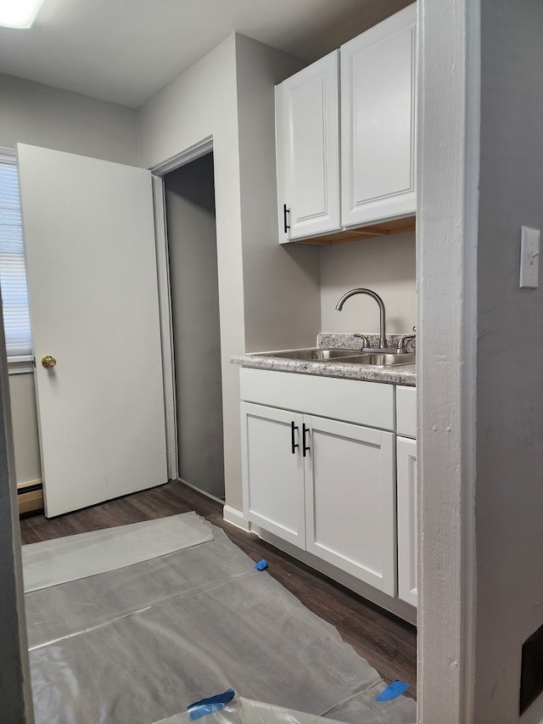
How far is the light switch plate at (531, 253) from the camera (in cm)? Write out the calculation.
Endpoints: (531, 227), (528, 289)
True span: about 12.1 cm
Span in the image = sqrt((531 - 528)^2 + (289 - 227)^2) = 62 px
Focal length: about 500 px
Depth = focal length * true span / span in the image = 500 * 12.1 / 62 = 97.6 cm
